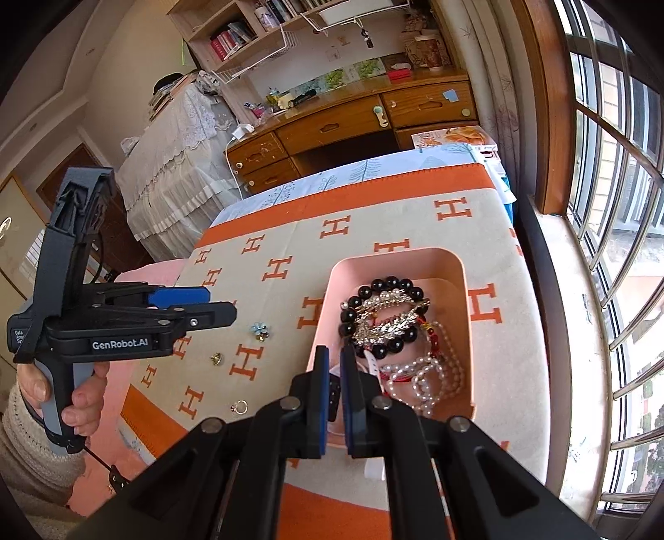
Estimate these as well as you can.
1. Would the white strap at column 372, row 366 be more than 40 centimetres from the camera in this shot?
No.
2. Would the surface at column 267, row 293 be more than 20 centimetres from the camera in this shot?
Yes.
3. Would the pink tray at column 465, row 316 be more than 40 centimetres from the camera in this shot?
No.
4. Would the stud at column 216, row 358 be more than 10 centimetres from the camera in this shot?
Yes.
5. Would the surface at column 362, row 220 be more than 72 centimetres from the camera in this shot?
No.
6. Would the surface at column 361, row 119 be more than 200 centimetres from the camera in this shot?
No.
